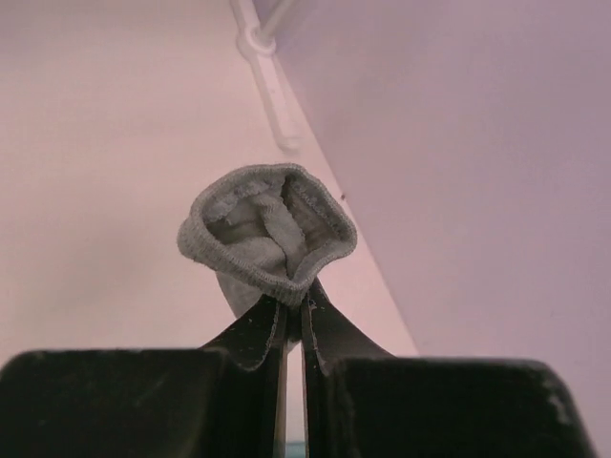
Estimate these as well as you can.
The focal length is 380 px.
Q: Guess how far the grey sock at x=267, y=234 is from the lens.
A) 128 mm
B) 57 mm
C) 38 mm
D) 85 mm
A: A
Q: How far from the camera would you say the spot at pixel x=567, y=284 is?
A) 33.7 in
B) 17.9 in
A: B
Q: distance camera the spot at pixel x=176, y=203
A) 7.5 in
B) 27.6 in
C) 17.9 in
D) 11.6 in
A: C
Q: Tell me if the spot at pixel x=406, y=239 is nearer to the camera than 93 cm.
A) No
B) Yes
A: B
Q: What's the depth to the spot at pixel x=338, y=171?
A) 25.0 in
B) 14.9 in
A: A
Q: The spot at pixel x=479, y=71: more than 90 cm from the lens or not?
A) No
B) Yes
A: A
